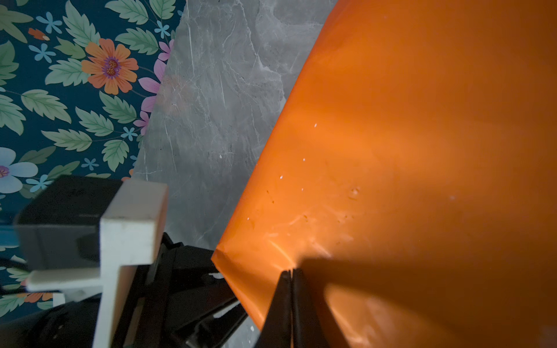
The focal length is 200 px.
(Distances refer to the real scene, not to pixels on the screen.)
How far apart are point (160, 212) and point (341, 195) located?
8.3cm

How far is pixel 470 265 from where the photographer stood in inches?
2.41

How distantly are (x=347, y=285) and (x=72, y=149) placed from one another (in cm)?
63.4

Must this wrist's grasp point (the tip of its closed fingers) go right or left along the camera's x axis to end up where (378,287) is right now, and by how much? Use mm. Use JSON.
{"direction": "right", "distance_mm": 34}

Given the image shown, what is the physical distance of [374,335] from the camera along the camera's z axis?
0.072m

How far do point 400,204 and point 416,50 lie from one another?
0.180ft

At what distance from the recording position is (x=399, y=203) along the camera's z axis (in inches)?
2.86

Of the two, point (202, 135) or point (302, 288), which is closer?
point (302, 288)

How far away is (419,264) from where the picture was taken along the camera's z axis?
0.068 m

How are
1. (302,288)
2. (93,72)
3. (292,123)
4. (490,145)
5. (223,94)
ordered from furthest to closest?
1. (93,72)
2. (223,94)
3. (292,123)
4. (302,288)
5. (490,145)

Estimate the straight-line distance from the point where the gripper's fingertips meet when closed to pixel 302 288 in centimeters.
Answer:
1.4

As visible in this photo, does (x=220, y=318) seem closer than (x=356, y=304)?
No

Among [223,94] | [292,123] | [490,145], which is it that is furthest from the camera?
[223,94]

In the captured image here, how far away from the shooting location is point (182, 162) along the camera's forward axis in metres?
0.332

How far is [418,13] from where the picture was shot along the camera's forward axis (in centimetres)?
7.5

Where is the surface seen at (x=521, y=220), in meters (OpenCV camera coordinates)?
(0.066, 0.014, 0.055)

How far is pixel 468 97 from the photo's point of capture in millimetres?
63

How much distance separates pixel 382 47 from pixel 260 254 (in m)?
0.109

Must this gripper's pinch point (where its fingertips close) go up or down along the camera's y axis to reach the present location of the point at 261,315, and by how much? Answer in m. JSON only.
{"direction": "down", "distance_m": 0.018}

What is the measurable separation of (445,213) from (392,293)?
0.033 metres

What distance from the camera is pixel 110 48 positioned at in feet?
1.389

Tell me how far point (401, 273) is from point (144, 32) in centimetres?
63.6

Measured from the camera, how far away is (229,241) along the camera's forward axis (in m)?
0.121

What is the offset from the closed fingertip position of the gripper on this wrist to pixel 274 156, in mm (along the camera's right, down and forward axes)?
(-8, -57, 14)

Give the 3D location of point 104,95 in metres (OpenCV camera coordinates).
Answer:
(-0.428, -0.155, 0.441)

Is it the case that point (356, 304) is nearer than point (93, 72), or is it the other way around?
point (356, 304)

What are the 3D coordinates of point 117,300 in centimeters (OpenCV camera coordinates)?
(-8.3, 5.8, 9.2)
